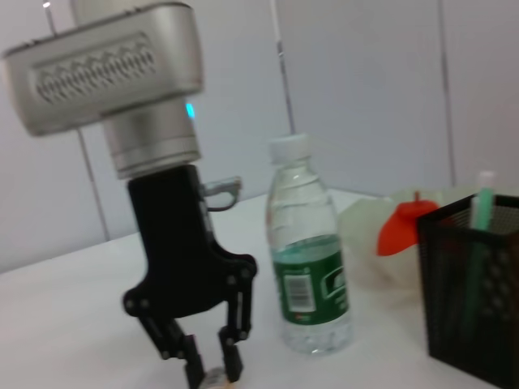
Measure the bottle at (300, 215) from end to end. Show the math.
Real size ≈ 17.7 cm
Edge pixels: (289, 136), (320, 353)
Size in pixels = √((320 − 289)² + (353 − 136)²) = 219 px
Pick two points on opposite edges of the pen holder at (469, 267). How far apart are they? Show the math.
Real size ≈ 12.5 cm
Edge pixels: (468, 198), (468, 372)
Size in pixels = 372 − 198 = 174 px
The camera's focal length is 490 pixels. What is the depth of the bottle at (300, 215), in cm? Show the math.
Distance from the camera = focal length × real size / size in pixels = 490 × 17.7 / 219 = 39.6 cm
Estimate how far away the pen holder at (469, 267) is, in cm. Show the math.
Distance from the camera = focal length × real size / size in pixels = 490 × 12.5 / 174 = 35.2 cm
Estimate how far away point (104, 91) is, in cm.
26.3
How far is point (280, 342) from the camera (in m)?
0.434
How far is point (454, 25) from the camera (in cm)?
61.4
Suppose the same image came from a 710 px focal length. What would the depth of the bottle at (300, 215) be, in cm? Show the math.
Distance from the camera = focal length × real size / size in pixels = 710 × 17.7 / 219 = 57.4 cm
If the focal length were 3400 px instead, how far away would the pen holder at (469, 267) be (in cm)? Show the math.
Distance from the camera = focal length × real size / size in pixels = 3400 × 12.5 / 174 = 244.3 cm
